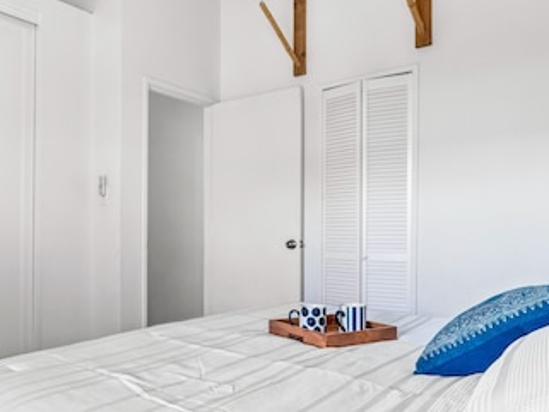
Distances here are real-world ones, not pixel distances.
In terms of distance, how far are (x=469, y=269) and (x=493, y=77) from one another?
1101 millimetres

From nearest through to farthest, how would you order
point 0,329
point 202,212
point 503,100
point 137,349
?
point 137,349 < point 0,329 < point 503,100 < point 202,212

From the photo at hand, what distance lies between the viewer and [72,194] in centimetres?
310

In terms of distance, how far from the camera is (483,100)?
10.4 ft

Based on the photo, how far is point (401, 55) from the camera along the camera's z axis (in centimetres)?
341

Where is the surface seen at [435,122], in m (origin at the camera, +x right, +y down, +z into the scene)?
(0.93, -0.50, 3.29)

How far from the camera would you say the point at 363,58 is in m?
3.53

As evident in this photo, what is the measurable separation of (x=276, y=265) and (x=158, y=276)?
1.28 meters

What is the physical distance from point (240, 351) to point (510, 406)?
0.87 m

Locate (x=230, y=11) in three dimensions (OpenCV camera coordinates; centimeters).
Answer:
(-39, -157, 412)

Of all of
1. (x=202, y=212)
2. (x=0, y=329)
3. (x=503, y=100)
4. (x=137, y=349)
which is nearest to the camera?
(x=137, y=349)

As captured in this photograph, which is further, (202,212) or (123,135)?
(202,212)

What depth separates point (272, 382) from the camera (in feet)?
3.75

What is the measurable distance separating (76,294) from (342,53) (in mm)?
2436

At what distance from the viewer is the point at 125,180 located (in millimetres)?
3208

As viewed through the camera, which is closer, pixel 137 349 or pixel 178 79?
pixel 137 349

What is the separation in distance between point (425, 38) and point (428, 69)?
0.60 feet

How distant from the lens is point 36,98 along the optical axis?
291cm

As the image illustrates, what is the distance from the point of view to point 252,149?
150 inches

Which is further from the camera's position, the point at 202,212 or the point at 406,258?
the point at 202,212

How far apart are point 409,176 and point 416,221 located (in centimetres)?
28

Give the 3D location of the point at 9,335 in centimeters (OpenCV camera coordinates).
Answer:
(-158, 78, 269)

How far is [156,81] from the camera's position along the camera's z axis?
348cm
